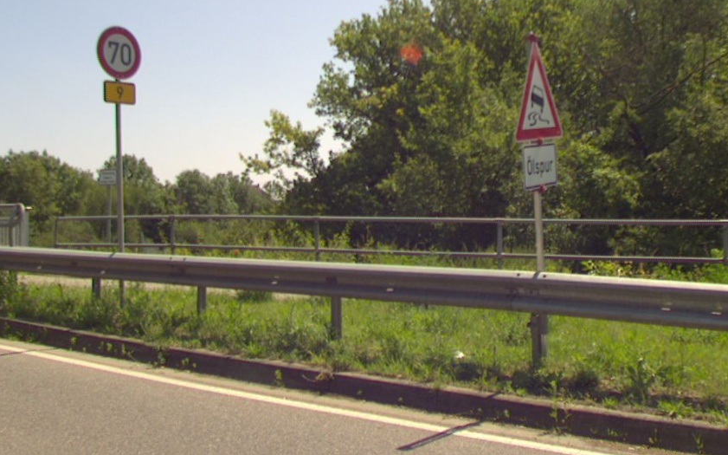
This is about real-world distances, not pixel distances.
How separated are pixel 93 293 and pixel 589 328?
23.0 ft

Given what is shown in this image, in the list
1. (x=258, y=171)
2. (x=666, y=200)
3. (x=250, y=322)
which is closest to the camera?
(x=250, y=322)

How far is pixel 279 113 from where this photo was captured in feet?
93.3

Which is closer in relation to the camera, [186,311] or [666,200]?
[186,311]

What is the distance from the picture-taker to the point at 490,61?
93.7ft

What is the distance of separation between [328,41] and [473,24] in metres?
5.38

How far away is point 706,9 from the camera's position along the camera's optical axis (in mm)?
22355

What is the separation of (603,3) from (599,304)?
22.3 metres

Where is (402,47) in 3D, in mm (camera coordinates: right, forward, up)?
(1218, 27151, 5535)

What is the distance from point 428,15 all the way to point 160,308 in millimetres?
19720

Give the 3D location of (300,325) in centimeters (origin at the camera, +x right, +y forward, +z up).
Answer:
(-63, 865, -94)

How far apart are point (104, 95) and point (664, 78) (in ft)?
57.3

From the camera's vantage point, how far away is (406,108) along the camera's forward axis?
2598 cm

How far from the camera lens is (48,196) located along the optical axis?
73.9m

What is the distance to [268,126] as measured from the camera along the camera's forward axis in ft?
92.4

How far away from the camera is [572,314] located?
6401 millimetres

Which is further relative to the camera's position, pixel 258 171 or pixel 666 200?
pixel 258 171

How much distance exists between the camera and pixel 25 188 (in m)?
72.5

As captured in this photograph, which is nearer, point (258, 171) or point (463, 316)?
point (463, 316)

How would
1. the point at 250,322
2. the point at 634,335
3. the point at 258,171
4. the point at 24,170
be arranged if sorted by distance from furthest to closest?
1. the point at 24,170
2. the point at 258,171
3. the point at 250,322
4. the point at 634,335

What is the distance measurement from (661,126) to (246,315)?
15435 mm

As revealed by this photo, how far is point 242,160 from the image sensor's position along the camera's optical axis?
91.3ft

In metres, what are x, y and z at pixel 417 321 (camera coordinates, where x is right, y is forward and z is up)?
(0.50, 8.22, -0.85)
